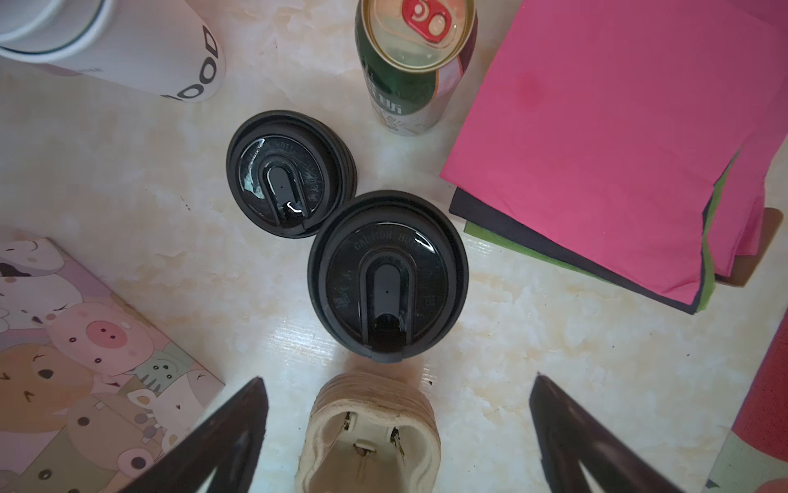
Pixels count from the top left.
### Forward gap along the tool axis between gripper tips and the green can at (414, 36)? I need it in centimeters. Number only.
9.7

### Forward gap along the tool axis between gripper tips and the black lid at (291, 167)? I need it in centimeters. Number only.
13.0

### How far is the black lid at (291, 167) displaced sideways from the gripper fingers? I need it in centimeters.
left 7.1

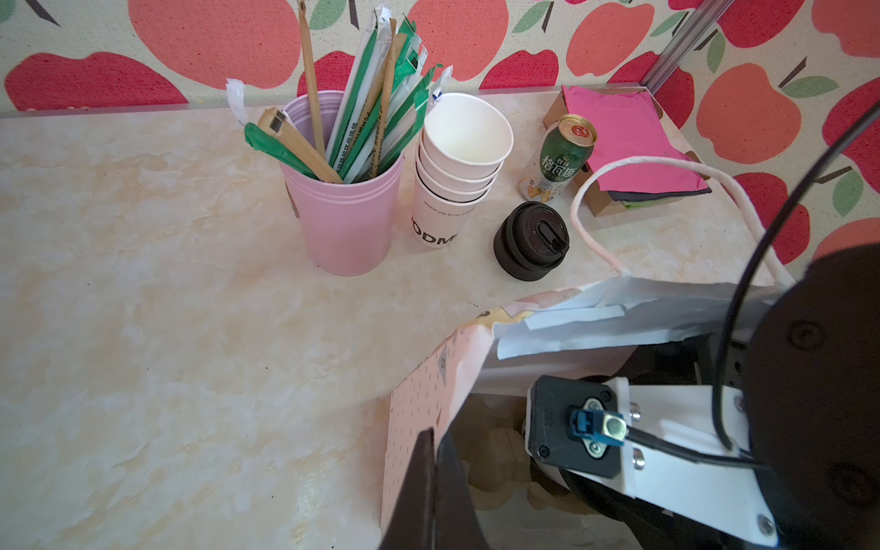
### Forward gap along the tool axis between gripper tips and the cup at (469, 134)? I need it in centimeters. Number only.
28.7

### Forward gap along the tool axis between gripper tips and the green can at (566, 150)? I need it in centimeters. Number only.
35.3

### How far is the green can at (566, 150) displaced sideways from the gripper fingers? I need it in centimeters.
right 17.7

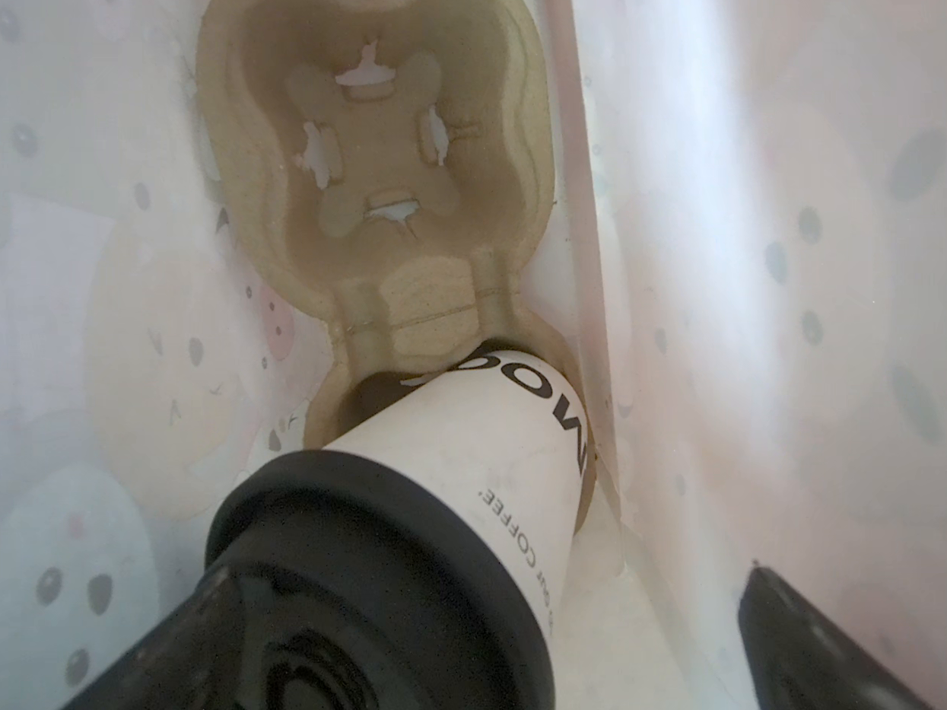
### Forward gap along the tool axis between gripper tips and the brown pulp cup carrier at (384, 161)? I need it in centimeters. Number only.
14.2

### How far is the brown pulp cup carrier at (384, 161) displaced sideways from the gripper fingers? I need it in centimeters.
left 3.9

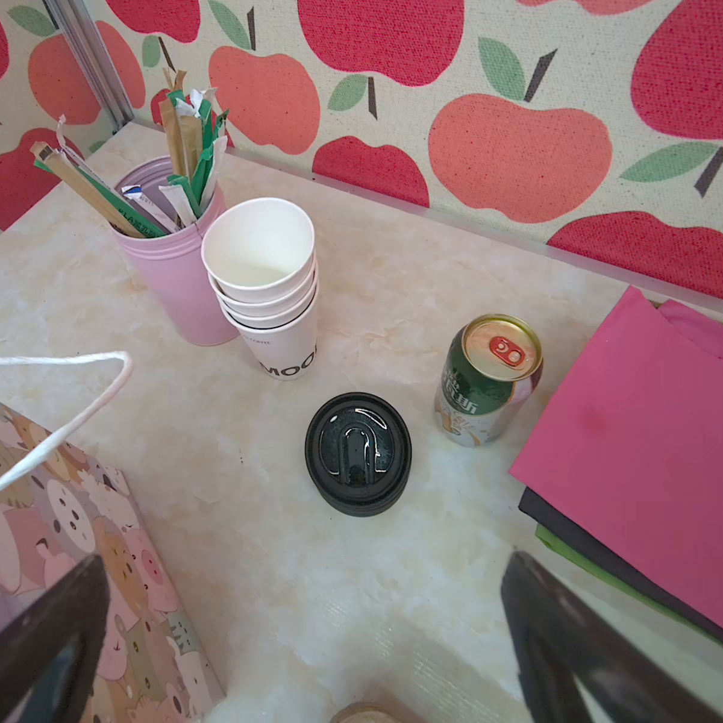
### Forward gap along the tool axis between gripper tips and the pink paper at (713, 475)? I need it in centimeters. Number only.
15.4

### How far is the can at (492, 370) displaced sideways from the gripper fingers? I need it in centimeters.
right 13.5

